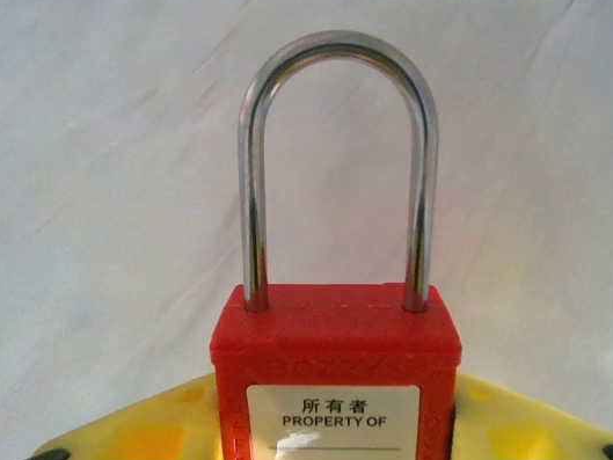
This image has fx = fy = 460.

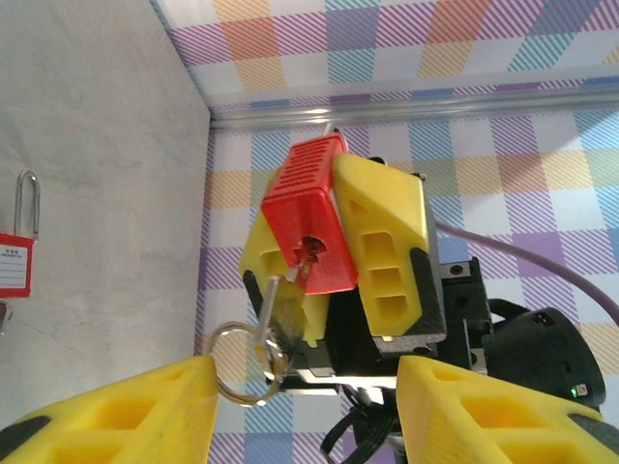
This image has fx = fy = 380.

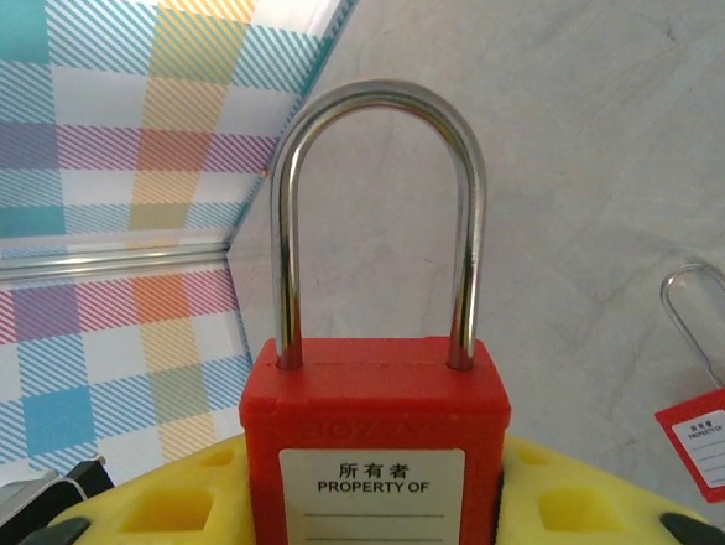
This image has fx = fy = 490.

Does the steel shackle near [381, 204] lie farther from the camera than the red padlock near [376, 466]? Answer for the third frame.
Yes.

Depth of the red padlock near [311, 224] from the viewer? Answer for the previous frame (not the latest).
Approx. 11.6 cm.

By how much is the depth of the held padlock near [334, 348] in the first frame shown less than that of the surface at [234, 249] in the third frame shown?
78.9 cm.

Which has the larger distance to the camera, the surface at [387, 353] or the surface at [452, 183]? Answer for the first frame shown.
The surface at [452, 183].

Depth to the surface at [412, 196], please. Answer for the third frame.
Approx. 42.3 cm.

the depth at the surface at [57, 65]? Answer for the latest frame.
Approx. 47.3 cm.

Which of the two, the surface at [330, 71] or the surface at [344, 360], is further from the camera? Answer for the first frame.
The surface at [330, 71].

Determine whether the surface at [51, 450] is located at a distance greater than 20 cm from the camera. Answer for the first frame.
No.

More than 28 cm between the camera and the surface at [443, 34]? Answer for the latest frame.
Yes.

